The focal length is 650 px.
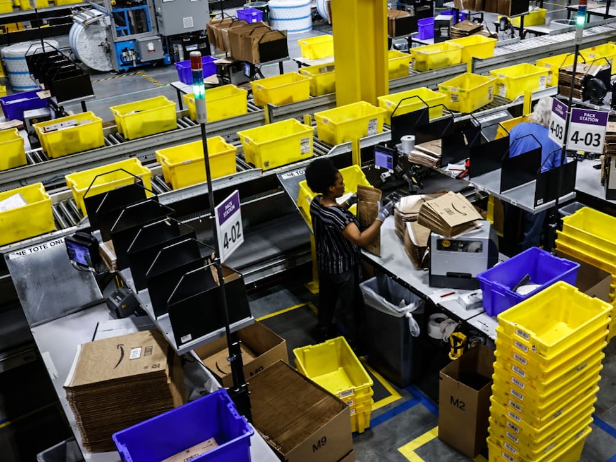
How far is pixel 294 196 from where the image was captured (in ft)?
21.2

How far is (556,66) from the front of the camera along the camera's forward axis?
8.59 meters

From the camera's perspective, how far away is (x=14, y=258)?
18.2 feet

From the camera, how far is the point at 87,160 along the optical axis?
24.4ft

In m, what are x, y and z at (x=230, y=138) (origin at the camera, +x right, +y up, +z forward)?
(-0.94, 1.14, 8.11)

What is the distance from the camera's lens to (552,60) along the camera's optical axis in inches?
350

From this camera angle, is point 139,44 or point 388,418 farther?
point 139,44

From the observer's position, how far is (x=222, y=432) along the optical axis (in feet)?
12.7

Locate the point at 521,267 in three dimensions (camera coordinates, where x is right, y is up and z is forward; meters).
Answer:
(1.63, -0.28, 4.88)

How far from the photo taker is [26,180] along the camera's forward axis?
7153mm

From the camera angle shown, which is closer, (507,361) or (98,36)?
(507,361)

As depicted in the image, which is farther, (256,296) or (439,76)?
(439,76)

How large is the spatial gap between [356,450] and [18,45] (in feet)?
39.6

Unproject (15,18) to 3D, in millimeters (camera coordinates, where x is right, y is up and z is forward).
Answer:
(-7209, 5262, 16867)

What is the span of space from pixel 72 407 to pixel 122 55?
12787 mm

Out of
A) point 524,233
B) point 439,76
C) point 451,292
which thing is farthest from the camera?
point 439,76

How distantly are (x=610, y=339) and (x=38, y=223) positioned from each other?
5213 mm

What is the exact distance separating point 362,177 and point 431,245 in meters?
1.98

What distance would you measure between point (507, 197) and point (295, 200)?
203 centimetres

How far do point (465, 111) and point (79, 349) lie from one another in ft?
18.4

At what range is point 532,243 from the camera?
669 cm

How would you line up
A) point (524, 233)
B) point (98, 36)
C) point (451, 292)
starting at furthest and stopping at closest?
point (98, 36) > point (524, 233) > point (451, 292)

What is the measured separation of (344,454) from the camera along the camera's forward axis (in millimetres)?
4382
